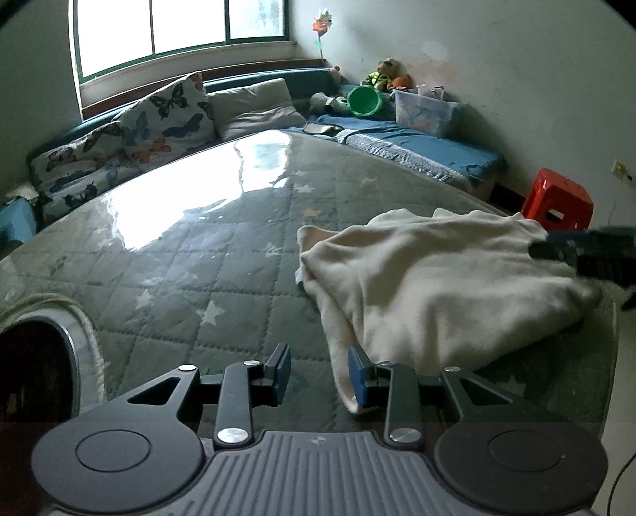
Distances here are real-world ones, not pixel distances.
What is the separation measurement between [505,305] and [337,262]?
138mm

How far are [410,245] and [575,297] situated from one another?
0.167 meters

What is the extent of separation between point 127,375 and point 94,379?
38mm

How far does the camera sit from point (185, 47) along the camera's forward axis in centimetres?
176.6

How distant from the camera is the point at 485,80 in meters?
1.347

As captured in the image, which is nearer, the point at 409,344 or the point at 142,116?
the point at 409,344

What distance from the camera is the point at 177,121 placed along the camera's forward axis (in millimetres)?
1381

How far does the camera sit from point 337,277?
22.1cm

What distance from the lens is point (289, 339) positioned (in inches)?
7.92

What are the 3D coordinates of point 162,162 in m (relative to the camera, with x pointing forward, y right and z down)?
(1.381, -0.887, -0.647)

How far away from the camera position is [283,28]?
2.188 meters

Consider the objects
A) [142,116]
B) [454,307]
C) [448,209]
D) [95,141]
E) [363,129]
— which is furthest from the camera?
[363,129]

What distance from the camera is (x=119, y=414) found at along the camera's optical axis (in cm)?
6.0

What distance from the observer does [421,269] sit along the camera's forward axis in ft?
0.755

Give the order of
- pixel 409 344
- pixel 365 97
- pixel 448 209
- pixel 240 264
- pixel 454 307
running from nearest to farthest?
pixel 409 344
pixel 454 307
pixel 240 264
pixel 448 209
pixel 365 97

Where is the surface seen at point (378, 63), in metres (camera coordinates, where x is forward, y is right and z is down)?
(1.790, 0.427, -1.646)

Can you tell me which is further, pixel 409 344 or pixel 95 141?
pixel 95 141

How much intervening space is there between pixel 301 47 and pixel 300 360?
10.240ft

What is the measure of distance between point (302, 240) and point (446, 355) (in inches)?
6.19

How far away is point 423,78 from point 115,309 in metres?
2.248

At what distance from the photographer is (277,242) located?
28.1 cm

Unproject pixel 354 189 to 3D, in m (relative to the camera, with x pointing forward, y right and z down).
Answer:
(0.367, 0.041, -0.116)
